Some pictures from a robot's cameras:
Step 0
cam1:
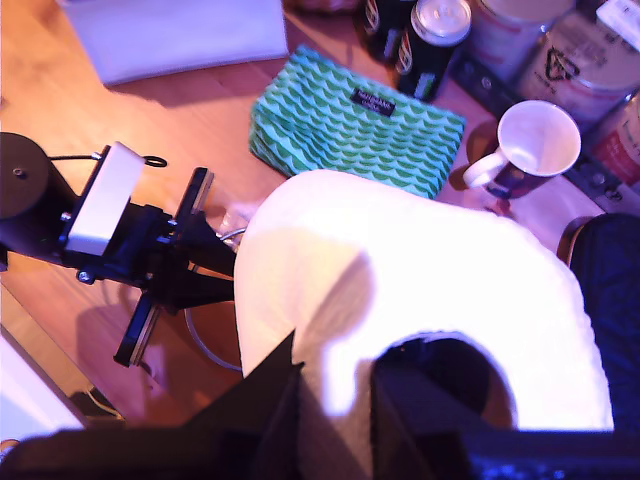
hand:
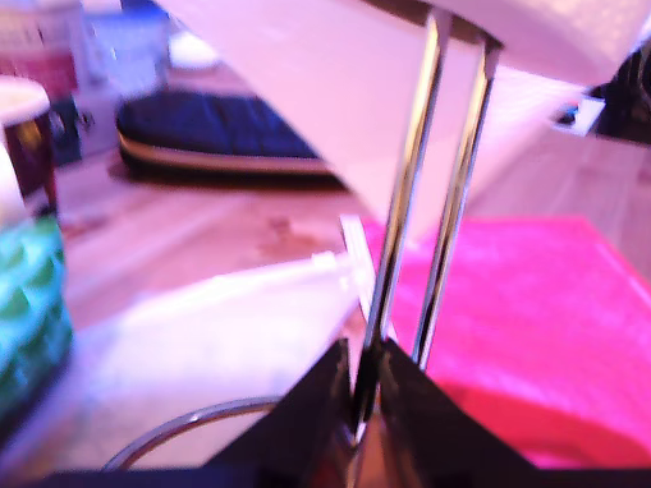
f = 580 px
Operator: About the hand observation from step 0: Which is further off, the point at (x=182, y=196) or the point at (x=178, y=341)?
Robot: The point at (x=182, y=196).
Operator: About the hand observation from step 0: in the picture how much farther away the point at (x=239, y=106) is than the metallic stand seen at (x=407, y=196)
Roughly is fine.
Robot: 33 centimetres.
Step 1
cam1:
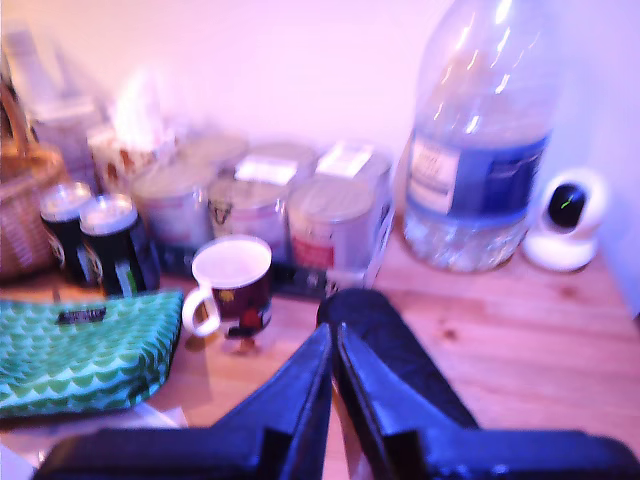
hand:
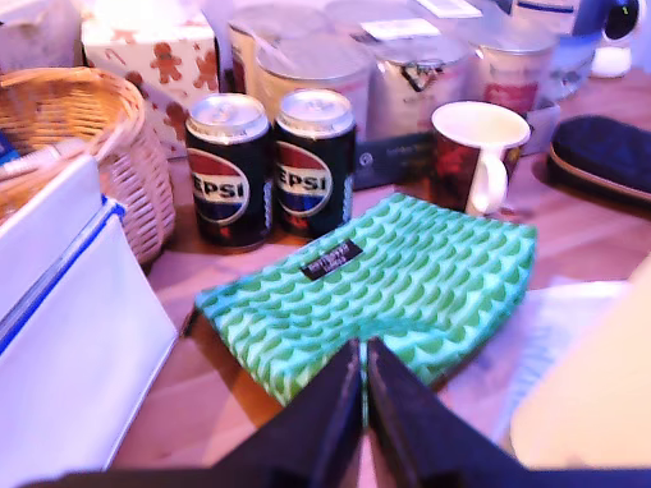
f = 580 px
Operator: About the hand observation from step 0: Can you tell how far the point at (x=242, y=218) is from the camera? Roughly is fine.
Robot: 39 centimetres.
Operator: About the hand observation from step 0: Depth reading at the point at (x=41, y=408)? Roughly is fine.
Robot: 24 centimetres.
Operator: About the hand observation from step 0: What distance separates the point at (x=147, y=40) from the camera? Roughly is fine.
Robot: 57 centimetres.
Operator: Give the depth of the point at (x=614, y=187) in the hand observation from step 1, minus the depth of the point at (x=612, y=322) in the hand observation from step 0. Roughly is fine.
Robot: 23 centimetres.
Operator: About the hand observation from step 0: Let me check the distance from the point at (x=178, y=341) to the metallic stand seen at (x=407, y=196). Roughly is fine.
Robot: 19 centimetres.
